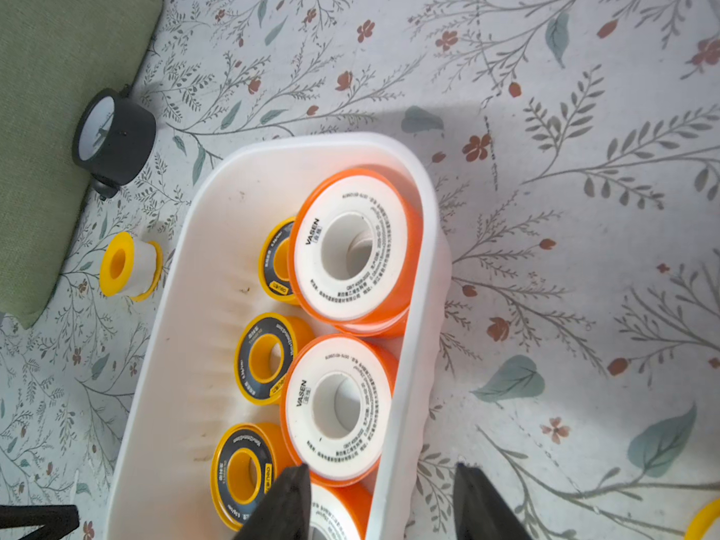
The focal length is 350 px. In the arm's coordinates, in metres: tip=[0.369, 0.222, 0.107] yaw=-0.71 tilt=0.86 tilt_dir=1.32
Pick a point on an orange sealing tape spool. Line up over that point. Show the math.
Orange sealing tape spool: pixel (355, 243)
Spot straight below the gripper: (466, 448)
Gap right in the image ≈ -0.040 m
Gap up in the image ≈ 0.095 m
Image right, in the arm's axes = (cos(yaw), sin(yaw)) = (cos(-0.71), sin(-0.71)) = (0.758, -0.652)
Image up, in the arm's axes = (-sin(yaw), cos(yaw)) = (0.652, 0.758)
Move = gap right × image right + gap up × image up = -0.040 × (0.758, -0.652) + 0.095 × (0.652, 0.758) = (0.032, 0.098) m
Target = tip + move = (0.369, 0.222) + (0.032, 0.098) = (0.401, 0.320) m
Length of the move = √(0.032² + 0.098²) = 0.103 m
Lined up before the move (within 0.02 m)? 0.103 ≥ 0.02, so no
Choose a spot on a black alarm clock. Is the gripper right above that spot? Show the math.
Black alarm clock: pixel (118, 129)
Spot straight below the gripper: (466, 448)
Gap right in the image ≈ -0.331 m
Gap up in the image ≈ 0.270 m
Image right, in the arm's axes = (cos(yaw), sin(yaw)) = (cos(-0.71), sin(-0.71)) = (0.758, -0.652)
Image up, in the arm's axes = (-sin(yaw), cos(yaw)) = (0.652, 0.758)
Move = gap right × image right + gap up × image up = -0.331 × (0.758, -0.652) + 0.270 × (0.652, 0.758) = (-0.075, 0.420) m
Target = tip + move = (0.369, 0.222) + (-0.075, 0.420) = (0.294, 0.642) m
Length of the move = √((-0.075)² + 0.420²) = 0.427 m
Lined up (within 0.02 m)? 0.427 ≥ 0.02, so no
